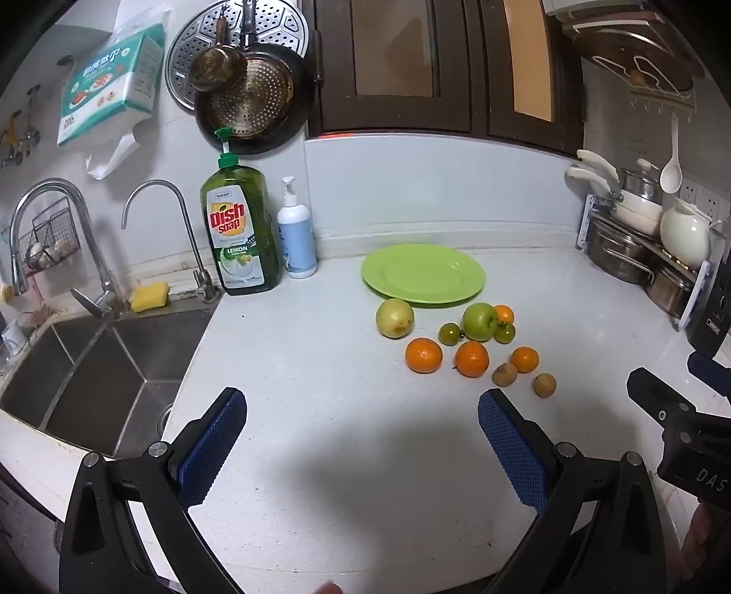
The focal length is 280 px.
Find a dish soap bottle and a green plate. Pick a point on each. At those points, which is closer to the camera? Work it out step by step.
Dish soap bottle: at (237, 217), depth ≈ 39.2 cm
Green plate: at (417, 273), depth ≈ 49.6 cm
Depths: 39.2 < 49.6
Answer: dish soap bottle
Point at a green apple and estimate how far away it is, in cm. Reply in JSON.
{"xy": [480, 320], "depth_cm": 32.4}
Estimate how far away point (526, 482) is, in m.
0.062
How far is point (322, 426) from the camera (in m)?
0.260
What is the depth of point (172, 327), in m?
0.488
